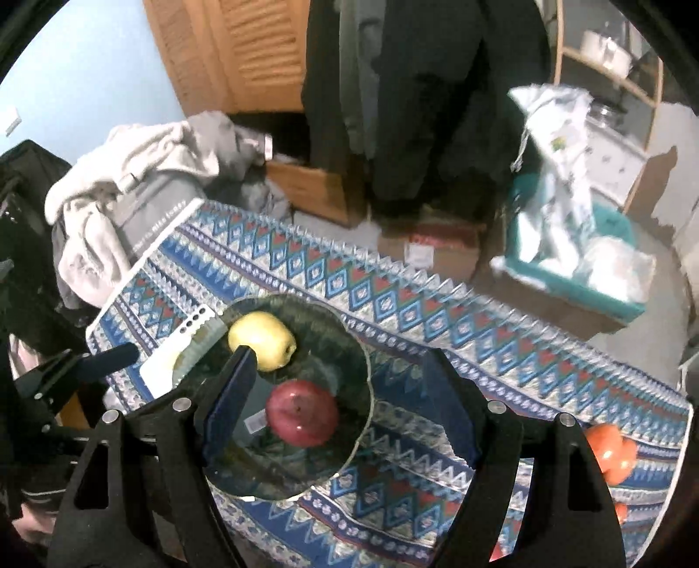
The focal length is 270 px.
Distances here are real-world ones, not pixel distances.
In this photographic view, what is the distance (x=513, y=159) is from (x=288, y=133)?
826 mm

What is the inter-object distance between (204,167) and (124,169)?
0.213 m

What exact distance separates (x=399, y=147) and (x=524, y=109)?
0.232 meters

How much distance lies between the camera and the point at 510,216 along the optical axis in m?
0.428

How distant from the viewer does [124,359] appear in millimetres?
159

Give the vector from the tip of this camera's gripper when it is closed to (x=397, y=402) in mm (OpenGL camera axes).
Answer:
(62, -91, -133)

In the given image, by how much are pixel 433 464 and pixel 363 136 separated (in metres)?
0.553

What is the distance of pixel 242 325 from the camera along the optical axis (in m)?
0.298

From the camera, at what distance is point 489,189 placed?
47.3 cm

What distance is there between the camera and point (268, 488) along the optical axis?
22.9 cm

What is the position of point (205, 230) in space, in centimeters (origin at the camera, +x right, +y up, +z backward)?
(-24.5, 9.7, -44.8)

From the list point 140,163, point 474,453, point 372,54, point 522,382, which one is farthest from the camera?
point 140,163

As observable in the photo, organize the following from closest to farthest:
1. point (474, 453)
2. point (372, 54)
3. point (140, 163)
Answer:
1. point (474, 453)
2. point (372, 54)
3. point (140, 163)

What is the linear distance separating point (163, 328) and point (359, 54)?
1.885ft

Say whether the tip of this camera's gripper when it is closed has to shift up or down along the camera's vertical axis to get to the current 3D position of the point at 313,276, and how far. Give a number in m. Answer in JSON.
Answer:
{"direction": "up", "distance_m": 0.045}

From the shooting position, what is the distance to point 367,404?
23.9 centimetres

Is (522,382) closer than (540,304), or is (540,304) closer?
(522,382)

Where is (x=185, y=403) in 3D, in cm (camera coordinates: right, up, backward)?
(-4.9, -3.9, -7.1)

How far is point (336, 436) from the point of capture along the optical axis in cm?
26.2

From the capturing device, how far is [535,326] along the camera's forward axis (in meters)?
0.269

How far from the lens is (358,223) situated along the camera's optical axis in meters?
0.924

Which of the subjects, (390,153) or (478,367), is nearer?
(478,367)

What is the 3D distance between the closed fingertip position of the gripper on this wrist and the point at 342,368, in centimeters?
17.5

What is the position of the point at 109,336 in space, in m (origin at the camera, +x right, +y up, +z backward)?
(-0.427, -0.100, -0.363)

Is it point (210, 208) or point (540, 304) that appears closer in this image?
point (540, 304)

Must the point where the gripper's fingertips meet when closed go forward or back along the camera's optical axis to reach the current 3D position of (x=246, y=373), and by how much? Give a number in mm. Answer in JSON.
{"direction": "back", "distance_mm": 29}

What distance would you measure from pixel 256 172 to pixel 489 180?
0.743 m
